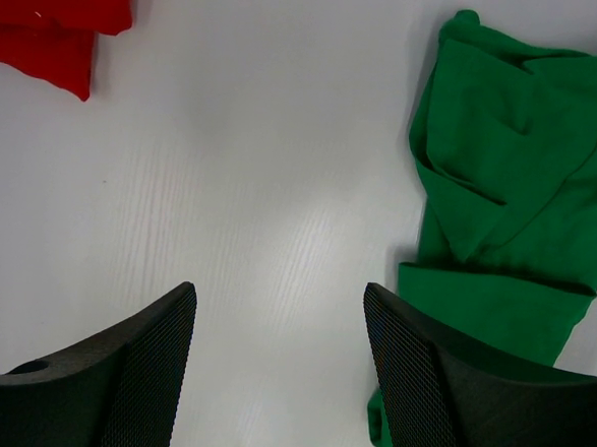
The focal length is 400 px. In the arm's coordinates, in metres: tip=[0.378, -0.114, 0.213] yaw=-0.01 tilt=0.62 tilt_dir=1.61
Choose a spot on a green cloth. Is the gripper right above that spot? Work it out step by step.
Green cloth: at (512, 132)
Where the gripper would land: (288, 208)
Error right in the image ≈ 0.166 m
Error up in the image ≈ 0.063 m
Image right, in the arm's axes = (cos(yaw), sin(yaw)) = (cos(-0.01), sin(-0.01)) = (1.000, -0.010)
Image up, in the arm's axes = (-sin(yaw), cos(yaw)) = (0.010, 1.000)
Move = error right × image right + error up × image up = 0.166 × (1.000, -0.010) + 0.063 × (0.010, 1.000) = (0.167, 0.061) m
New position = tip + move = (0.378, -0.114) + (0.167, 0.061) = (0.545, -0.053) m
Distance to move = √(0.167² + 0.061²) = 0.178 m
Lined up (within 0.02 m)? 0.178 ≥ 0.02, so no
